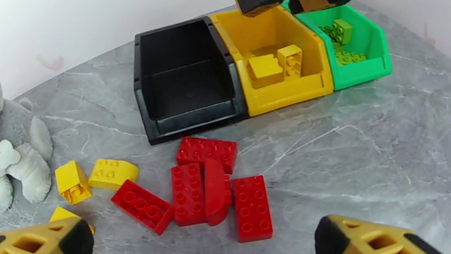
**Question:** Shifting the gripper to the camera's right: is that moving closer to the yellow lego near x=73, y=187?
**Answer:** no

**Question:** Ignoring the half of the frame that the plush husky near x=5, y=140 is in, which half remains to look at, left or right?
**Answer:** right

**Question:** If a sheet were pulled sideways across the picture so it covered the yellow lego near x=73, y=187 before the plush husky near x=5, y=140, which side would it come from, right or left?
**Answer:** right

